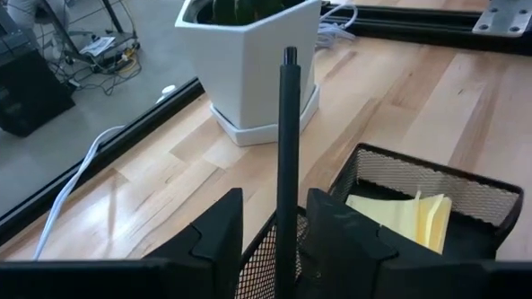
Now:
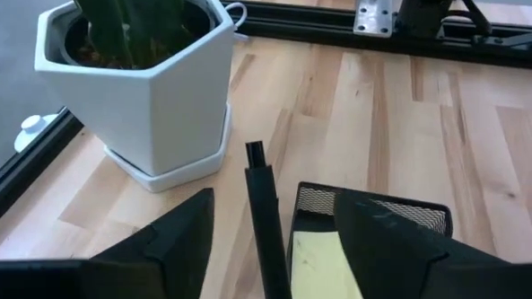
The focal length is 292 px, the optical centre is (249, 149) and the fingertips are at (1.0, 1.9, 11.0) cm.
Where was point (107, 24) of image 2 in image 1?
out of view
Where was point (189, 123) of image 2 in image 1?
[273, 83]
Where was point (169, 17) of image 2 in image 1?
out of view
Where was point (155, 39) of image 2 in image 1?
[258, 13]
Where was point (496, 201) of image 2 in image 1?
out of view
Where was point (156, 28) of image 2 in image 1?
[260, 2]
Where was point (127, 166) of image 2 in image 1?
[223, 121]
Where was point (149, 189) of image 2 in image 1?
[235, 141]
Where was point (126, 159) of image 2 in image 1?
[223, 114]
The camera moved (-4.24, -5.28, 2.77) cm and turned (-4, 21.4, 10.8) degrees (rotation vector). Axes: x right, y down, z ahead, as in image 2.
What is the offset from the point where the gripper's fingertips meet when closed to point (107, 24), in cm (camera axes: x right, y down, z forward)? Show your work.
In image 1: out of view, so can't triangulate
Estimated depth ≈ 18.3 cm
Right of the camera = (x - centre x) · depth / focal length = (107 - 249) · 18.3 / 292 = -8.9 cm
Down from the camera = (y - centre y) · depth / focal length = (24 - 149) · 18.3 / 292 = -7.8 cm
Offset = (right, down, depth) - fingertips = (-8.9, -7.8, 18.3) - (1.0, 1.9, 11.0) = (-9.9, -9.7, 7.3) cm
Would the fingertips close on that exact spot? no
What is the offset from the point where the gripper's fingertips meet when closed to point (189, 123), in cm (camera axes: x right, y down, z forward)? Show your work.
In image 1: (273, 83)
Lens distortion: small
Corrected for the turn = (273, 83) rotated by (4, -21.4, -10.8) degrees = (145, 64)
Shift in y = 64 - 123 = -59 px
Pixels from centre = 64 - 149 = -85 px
Depth = (focal length · move down - pixels from centre · move ahead) / shift = (292 · (-5.28) - (-85) · 2.77) / (-59) = (-1541.76 - (-235.45)) / (-59) = -1306.31 / (-59) = 22.1 cm
Right of the camera = (x - centre x) · depth / focal length = (189 - 249) · 22.1 / 292 = -4.5 cm
Down from the camera = (y - centre y) · depth / focal length = (123 - 149) · 22.1 / 292 = -2.0 cm
Offset = (right, down, depth) - fingertips = (-4.5, -2.0, 22.1) - (1.0, 1.9, 11.0) = (-5.5, -3.9, 11.1) cm
Would the fingertips close on that exact spot? no
